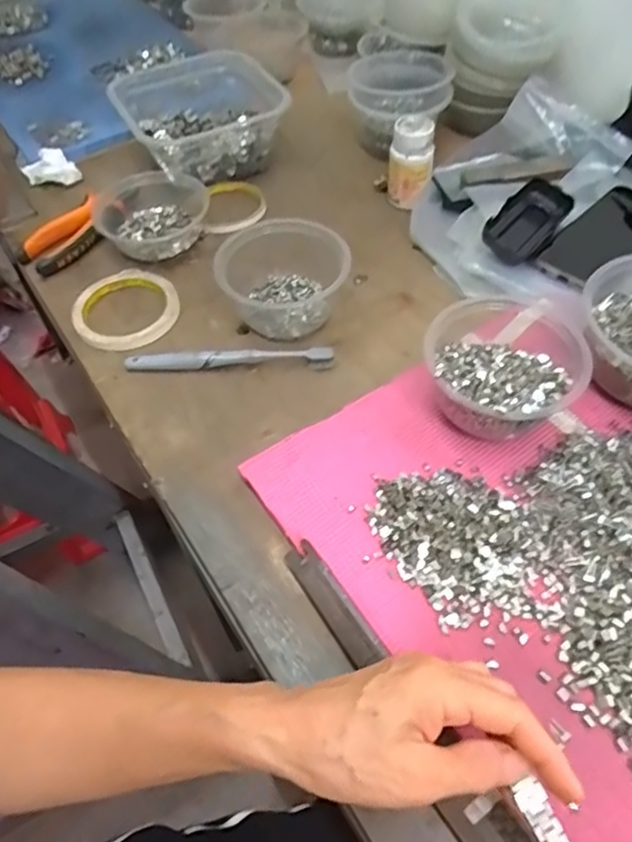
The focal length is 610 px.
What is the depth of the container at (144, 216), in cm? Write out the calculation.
Edges: (93, 211), (207, 211)
True size across the view ≈ 11.8 cm
Size in the image = 207 − 93 = 114 px
Distance from the camera = focal length × true size ÷ size in the image = 610 × 11.8 ÷ 114 = 63.1 cm
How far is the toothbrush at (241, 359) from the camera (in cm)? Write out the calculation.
Edges: (124, 364), (333, 355)
True size across the view ≈ 18.3 cm
Size in the image = √((333 − 124)² + (364 − 355)²) = 209 px
Distance from the camera = focal length × true size ÷ size in the image = 610 × 18.3 ÷ 209 = 53.4 cm
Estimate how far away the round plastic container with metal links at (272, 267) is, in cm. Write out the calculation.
Edges: (213, 272), (350, 272)
True size across the view ≈ 12.4 cm
Size in the image = 350 − 213 = 137 px
Distance from the camera = focal length × true size ÷ size in the image = 610 × 12.4 ÷ 137 = 55.2 cm
